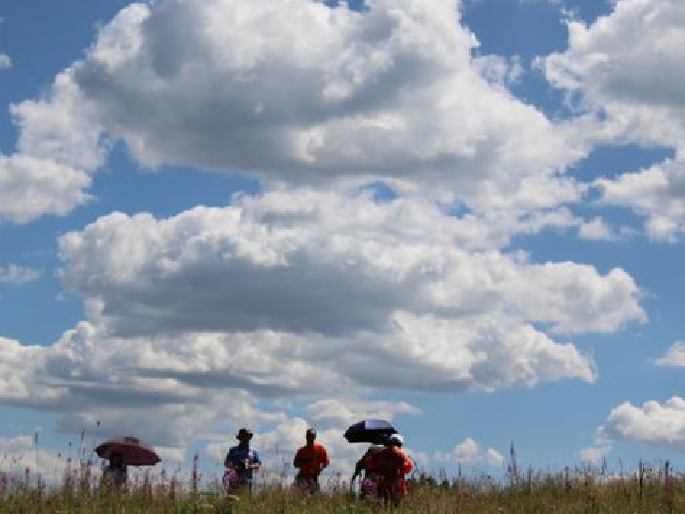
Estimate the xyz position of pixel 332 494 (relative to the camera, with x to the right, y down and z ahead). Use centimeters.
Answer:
(-13, 297, 1193)

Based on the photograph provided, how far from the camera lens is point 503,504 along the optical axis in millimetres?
11559

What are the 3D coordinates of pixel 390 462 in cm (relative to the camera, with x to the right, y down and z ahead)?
(62, 266, 1234)

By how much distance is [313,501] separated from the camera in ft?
36.4

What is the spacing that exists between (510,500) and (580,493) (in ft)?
3.11

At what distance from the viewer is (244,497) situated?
1100cm

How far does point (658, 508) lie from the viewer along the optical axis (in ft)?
34.4

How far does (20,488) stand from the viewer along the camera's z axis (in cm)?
1132

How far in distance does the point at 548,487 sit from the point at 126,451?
844cm

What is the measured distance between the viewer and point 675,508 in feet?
34.5

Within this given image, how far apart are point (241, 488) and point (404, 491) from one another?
209cm

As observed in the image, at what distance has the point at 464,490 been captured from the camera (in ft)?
41.2

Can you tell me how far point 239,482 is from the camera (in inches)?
484

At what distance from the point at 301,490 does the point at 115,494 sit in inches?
98.1

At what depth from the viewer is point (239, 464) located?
14224 millimetres

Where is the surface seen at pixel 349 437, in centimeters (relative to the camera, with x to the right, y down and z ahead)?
(14, 349, 1838)
